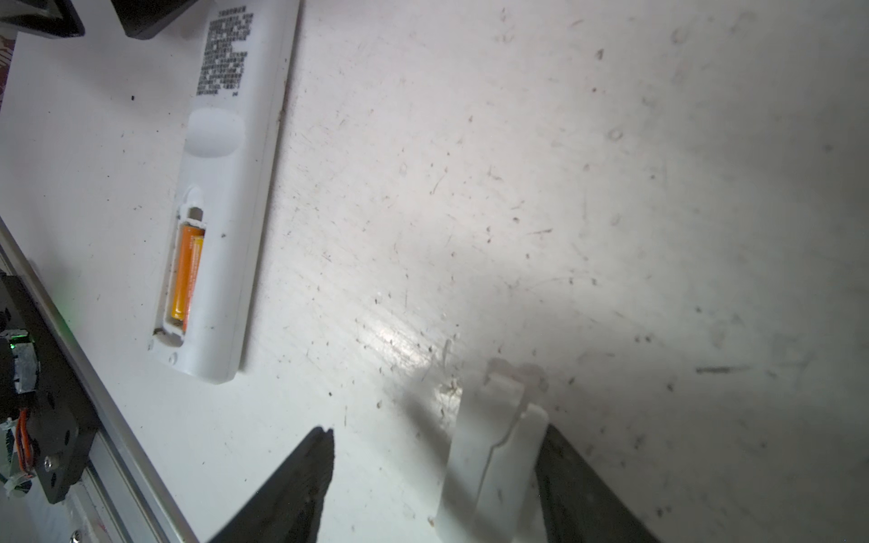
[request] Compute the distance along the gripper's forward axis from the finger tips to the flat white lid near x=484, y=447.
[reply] 6 mm
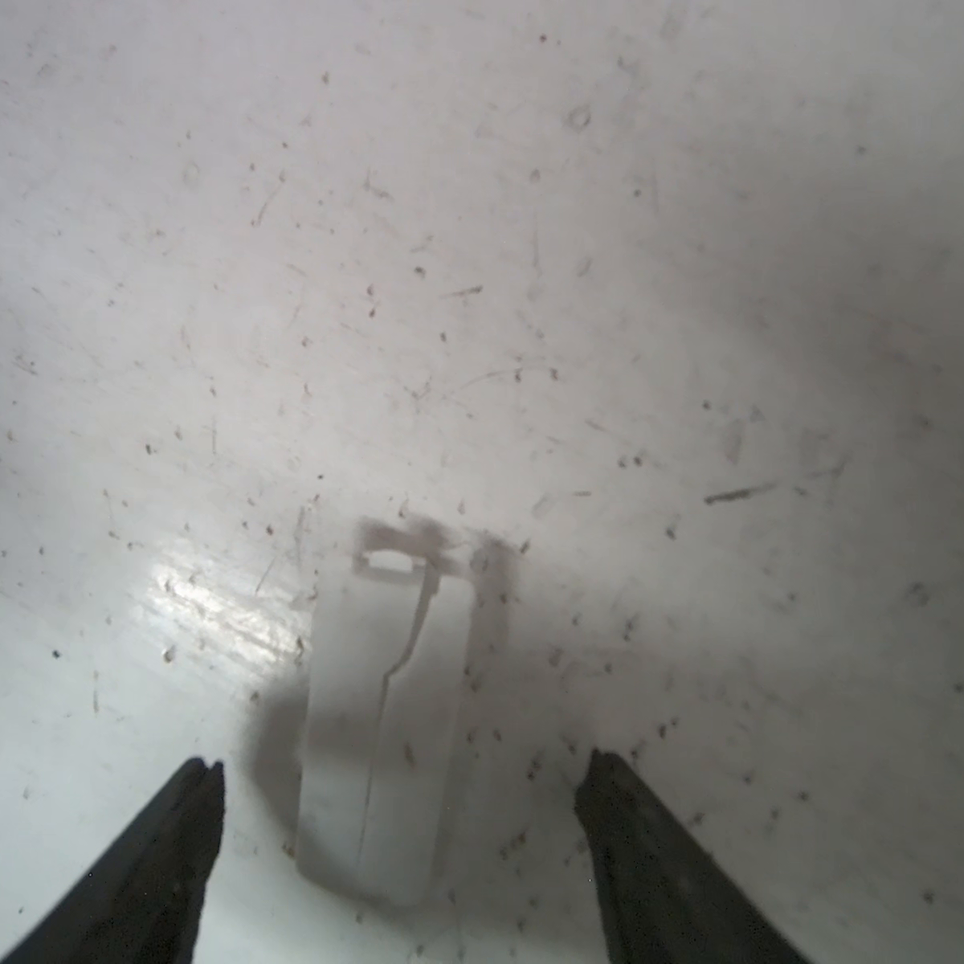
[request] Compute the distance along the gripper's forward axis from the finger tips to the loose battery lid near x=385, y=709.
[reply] 11 mm
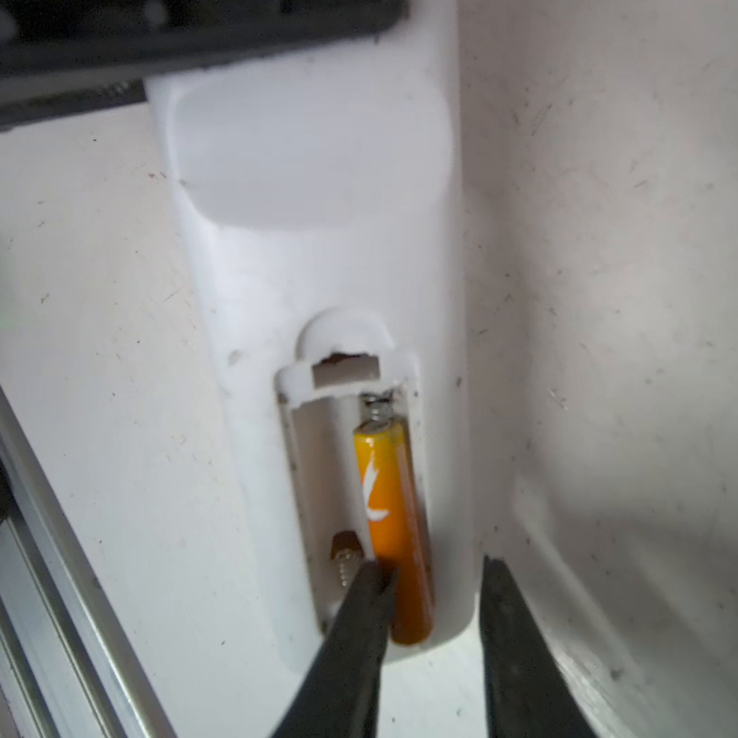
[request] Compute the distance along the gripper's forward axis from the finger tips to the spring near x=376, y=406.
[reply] 10 mm
